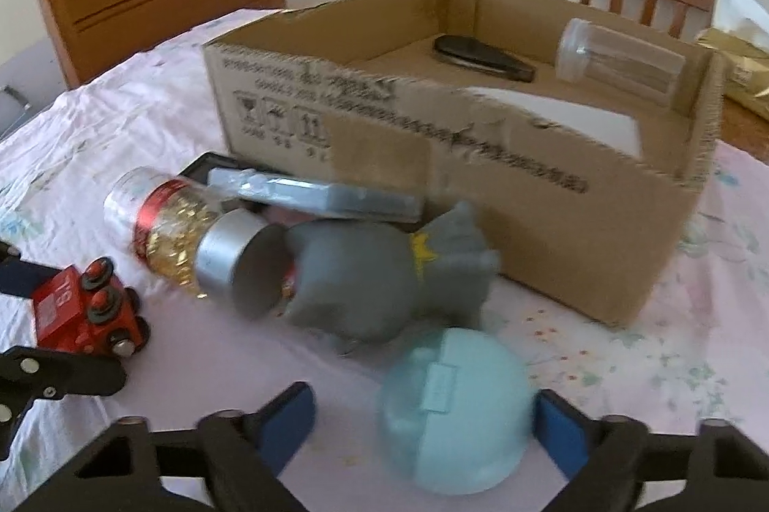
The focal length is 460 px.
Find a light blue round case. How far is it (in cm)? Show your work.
Position in the image: (453, 413)
Endpoints: (379, 404), (532, 419)
Apparent size = sqrt((532 - 379)^2 + (419 - 404)^2) = 154 px
Actual size ≈ 4.5 cm
Depth = focal length * actual size / apparent size = 460 * 4.5 / 154 = 13.4 cm
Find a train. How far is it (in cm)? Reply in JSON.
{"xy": [86, 309], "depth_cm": 14.9}
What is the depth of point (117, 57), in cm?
45.6
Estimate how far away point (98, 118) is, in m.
0.302
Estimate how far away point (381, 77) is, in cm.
15.9
